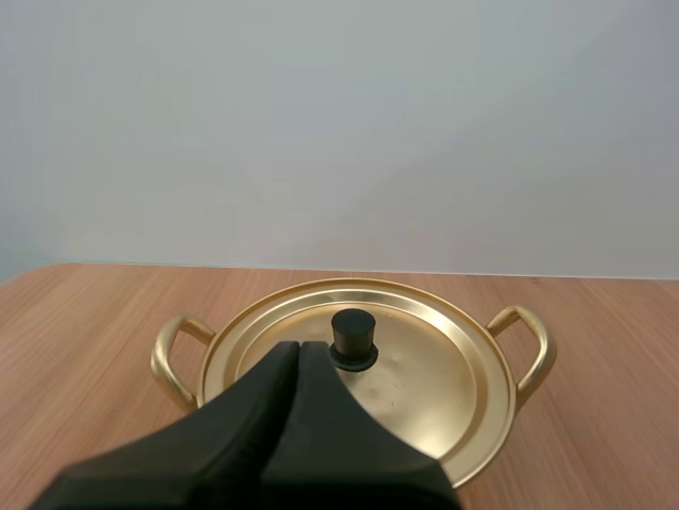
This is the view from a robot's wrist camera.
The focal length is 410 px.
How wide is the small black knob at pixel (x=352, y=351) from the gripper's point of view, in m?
Around 0.020 meters, I'd say.
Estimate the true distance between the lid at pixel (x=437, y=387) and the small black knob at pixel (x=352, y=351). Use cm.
Straight line: 4.9 centimeters.
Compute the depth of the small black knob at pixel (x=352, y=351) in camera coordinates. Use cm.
Somewhere near 21.8 centimeters.
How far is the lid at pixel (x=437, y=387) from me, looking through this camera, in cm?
The camera is 21.8 centimeters from the lid at pixel (x=437, y=387).
